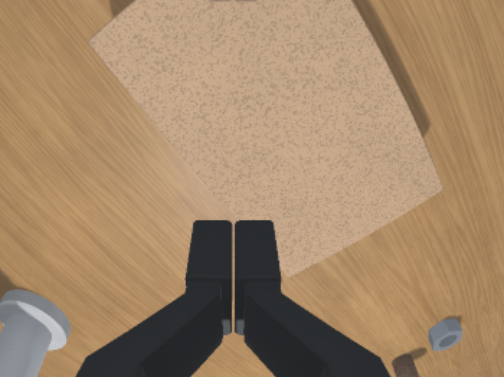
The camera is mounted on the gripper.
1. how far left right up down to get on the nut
right: 0.244 meters and down: 0.279 meters
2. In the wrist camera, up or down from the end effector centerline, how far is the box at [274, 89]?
up: 0.012 meters
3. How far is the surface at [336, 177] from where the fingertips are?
approximately 0.133 meters
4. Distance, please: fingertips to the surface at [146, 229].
approximately 0.217 meters
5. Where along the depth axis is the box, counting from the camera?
approximately 0.197 meters
